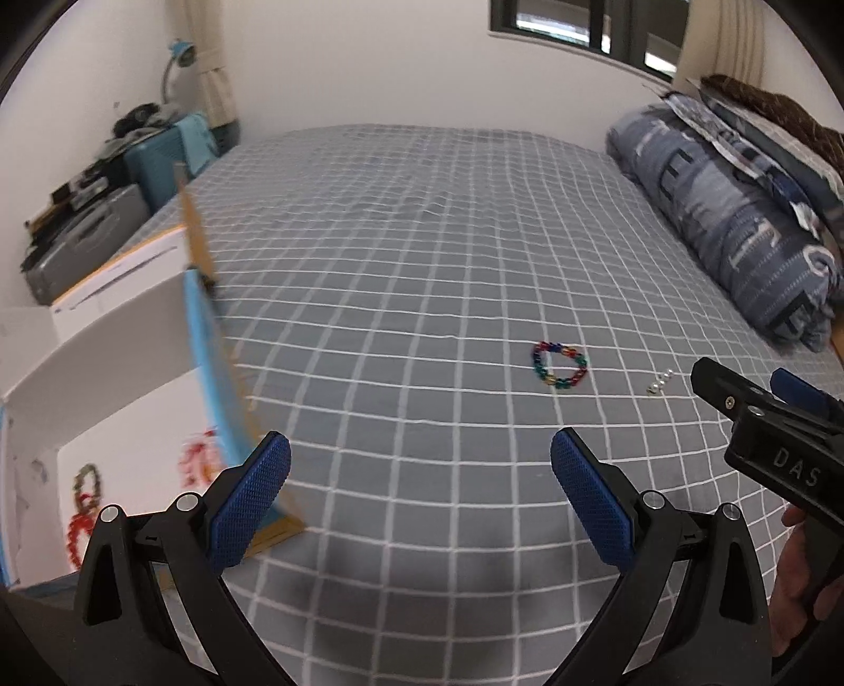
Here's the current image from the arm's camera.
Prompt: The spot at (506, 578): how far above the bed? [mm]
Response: 0 mm

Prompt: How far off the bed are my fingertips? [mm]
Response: 136 mm

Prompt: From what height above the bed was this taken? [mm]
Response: 255 mm

